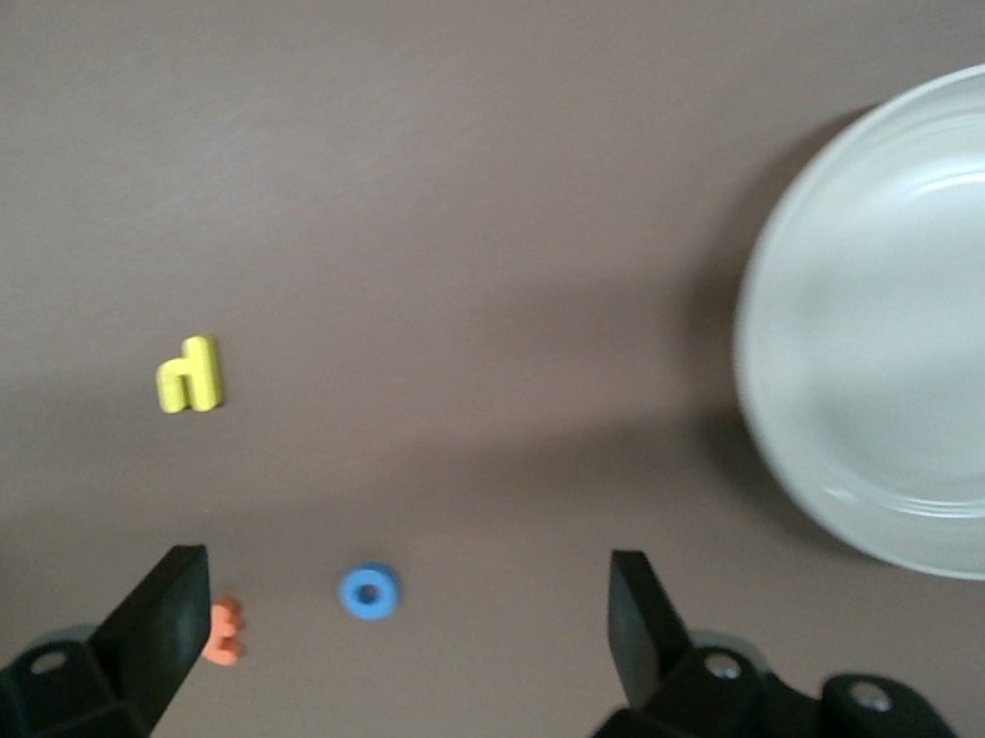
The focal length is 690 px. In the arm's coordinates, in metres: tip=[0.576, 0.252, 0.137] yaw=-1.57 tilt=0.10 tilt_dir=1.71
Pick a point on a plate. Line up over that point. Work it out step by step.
Plate: pixel (876, 341)
Going straight down, the gripper lands at: (462, 411)
Offset right in the picture: about 0.172 m
Offset up in the picture: about 0.033 m
Picture right, in the arm's axes = (cos(yaw), sin(yaw)) = (cos(-1.57), sin(-1.57)) = (0.001, -1.000)
Picture up, in the arm's axes = (-sin(yaw), cos(yaw)) = (1.000, 0.001)
Move = offset right * picture right + offset up * picture up = 0.172 * (0.001, -1.000) + 0.033 * (1.000, 0.001) = (0.033, -0.172) m
New position = tip + move = (0.576, 0.252) + (0.033, -0.172) = (0.609, 0.080) m
Length of the move = sqrt(0.033^2 + (-0.172)^2) = 0.175 m
Lined up already (within 0.02 m)? 0.175 >= 0.02, so no
